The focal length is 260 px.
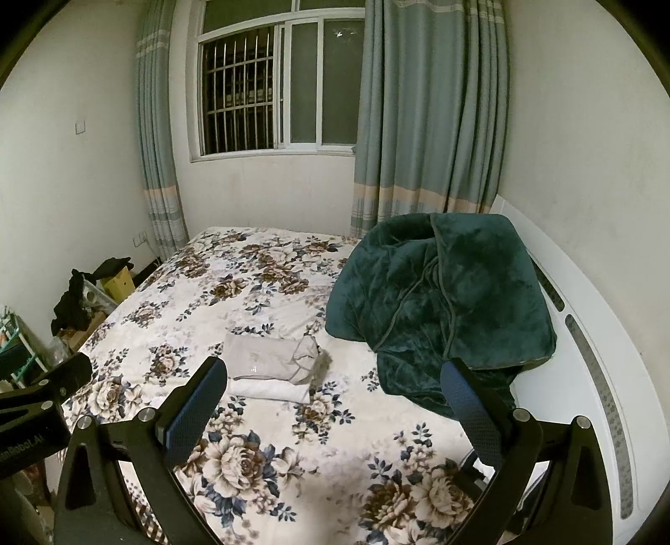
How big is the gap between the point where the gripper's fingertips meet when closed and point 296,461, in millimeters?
590

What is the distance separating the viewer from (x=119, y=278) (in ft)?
4.710

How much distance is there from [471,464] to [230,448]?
63.2cm

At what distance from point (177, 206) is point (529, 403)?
251.7cm

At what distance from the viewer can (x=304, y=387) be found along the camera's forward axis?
0.666 meters

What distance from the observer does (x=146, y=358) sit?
744 mm

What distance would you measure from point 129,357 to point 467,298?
3.980 feet

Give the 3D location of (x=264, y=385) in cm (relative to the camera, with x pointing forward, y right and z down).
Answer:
(66.6, -17.7, 28.2)

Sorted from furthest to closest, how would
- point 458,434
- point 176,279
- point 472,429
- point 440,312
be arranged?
point 176,279 → point 440,312 → point 458,434 → point 472,429

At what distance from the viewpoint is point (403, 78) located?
1025mm

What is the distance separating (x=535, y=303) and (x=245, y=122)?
2.022m

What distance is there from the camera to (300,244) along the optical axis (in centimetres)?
136.1

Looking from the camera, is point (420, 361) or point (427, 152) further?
point (427, 152)

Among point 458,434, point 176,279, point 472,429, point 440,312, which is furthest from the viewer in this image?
point 176,279

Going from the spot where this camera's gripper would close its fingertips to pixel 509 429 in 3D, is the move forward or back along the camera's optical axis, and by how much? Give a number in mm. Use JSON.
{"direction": "back", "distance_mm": 65}

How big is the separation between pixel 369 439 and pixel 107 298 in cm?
183.7

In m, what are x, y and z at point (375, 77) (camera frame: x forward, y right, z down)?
(1.008, 0.244, -1.057)

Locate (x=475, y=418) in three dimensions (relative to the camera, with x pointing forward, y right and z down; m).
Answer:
(0.082, 0.060, 0.054)

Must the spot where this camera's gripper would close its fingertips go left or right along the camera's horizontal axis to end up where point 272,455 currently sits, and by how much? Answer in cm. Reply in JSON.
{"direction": "left", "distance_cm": 14.5}

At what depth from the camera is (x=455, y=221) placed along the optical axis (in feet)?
2.982

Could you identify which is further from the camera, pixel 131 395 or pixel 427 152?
pixel 427 152

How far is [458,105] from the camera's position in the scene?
99.0 centimetres

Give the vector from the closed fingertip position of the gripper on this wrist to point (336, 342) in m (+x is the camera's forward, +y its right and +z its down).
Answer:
(0.730, 0.028, 0.164)

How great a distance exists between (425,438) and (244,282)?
3.040 ft

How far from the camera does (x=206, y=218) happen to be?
194.7 centimetres

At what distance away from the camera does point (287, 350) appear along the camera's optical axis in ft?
2.348
